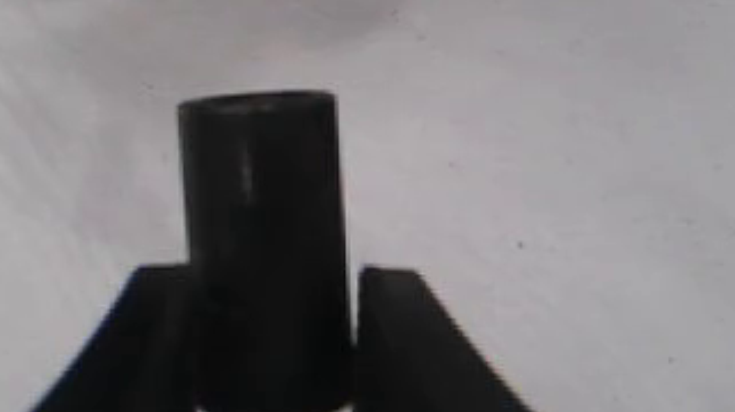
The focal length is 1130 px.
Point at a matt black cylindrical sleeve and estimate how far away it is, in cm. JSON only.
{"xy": [262, 193], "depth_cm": 11.7}
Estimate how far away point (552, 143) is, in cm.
37.9
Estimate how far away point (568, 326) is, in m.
0.36
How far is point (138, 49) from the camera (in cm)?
36.9
